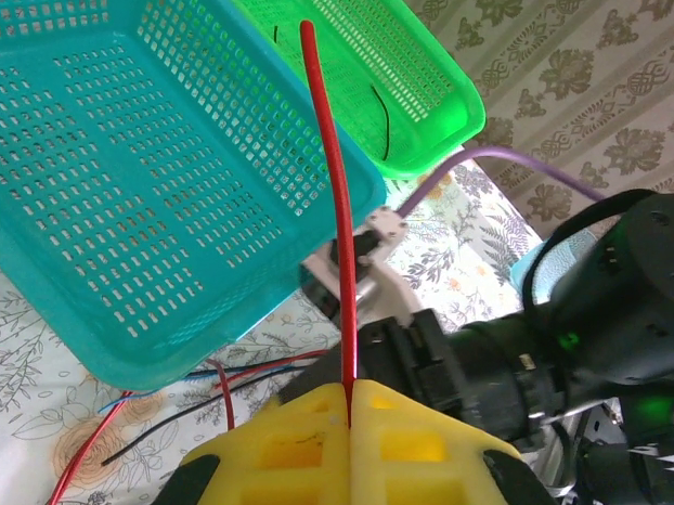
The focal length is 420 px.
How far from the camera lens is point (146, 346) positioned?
1.037ft

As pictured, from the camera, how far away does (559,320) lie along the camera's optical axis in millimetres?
181

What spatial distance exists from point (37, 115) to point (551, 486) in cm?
59.9

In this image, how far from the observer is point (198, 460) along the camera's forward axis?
0.064m

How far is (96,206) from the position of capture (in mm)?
343

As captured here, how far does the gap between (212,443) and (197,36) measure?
0.415 meters

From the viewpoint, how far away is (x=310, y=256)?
8.84 inches

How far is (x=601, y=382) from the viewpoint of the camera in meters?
0.186

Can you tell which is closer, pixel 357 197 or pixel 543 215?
pixel 357 197

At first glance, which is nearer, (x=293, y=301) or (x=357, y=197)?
(x=357, y=197)

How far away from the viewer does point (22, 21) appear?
0.359m

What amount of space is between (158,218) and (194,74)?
0.515 ft

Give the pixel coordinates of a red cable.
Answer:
(339,188)

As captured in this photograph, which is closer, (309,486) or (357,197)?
(309,486)

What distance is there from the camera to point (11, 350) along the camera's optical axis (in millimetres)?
279

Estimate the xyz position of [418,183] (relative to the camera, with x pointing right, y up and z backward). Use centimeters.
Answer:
(10.9, 9.2, -56.2)

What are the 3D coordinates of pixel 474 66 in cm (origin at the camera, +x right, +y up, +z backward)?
(21.2, 28.7, -64.4)

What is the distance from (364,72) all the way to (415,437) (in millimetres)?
601
